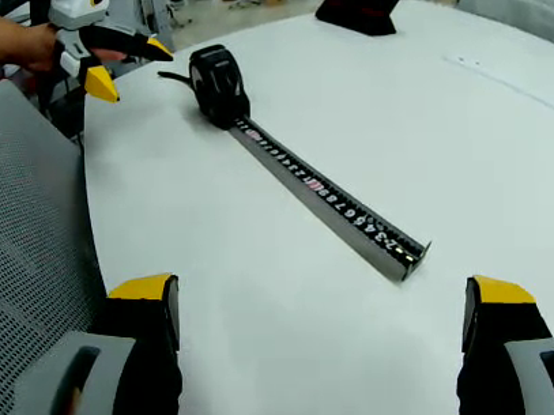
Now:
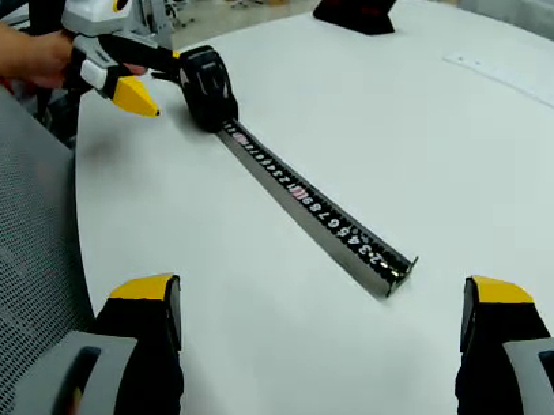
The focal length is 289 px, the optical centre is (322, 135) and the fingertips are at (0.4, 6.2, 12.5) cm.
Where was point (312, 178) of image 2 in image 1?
[325, 172]
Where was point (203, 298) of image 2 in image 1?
[207, 295]
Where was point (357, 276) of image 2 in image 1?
[373, 262]
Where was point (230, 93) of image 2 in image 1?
[242, 91]
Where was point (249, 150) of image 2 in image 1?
[263, 145]
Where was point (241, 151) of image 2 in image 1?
[255, 147]
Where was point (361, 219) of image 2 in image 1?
[375, 210]
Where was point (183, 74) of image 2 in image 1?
[195, 72]
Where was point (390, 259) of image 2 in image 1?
[405, 244]
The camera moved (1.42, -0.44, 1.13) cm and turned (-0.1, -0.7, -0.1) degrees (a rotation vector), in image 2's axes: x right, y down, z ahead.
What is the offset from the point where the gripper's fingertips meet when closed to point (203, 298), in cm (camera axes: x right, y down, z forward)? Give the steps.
Same point in image 1: (207, 295)
Lens distortion: too large to triangulate
Estimated depth ≈ 15.4 cm
Right of the camera ≈ -7.7 cm
Down from the camera ≈ 10.6 cm
Offset = (right, down, depth) - fingertips = (-7.7, 10.6, 15.4) - (0.4, 6.2, 12.5) = (-8.1, 4.4, 2.9) cm
If I closed now, would that point be between the fingertips? no
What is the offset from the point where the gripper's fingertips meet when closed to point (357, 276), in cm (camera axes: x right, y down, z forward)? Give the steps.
Same point in image 1: (373, 262)
Lens distortion: too large to triangulate
Estimated depth ≈ 16.9 cm
Right of the camera ≈ 2.2 cm
Down from the camera ≈ 9.1 cm
Offset = (right, down, depth) - fingertips = (2.2, 9.1, 16.9) - (0.4, 6.2, 12.5) = (1.8, 2.9, 4.4) cm
If I closed now, would that point be between the fingertips? no
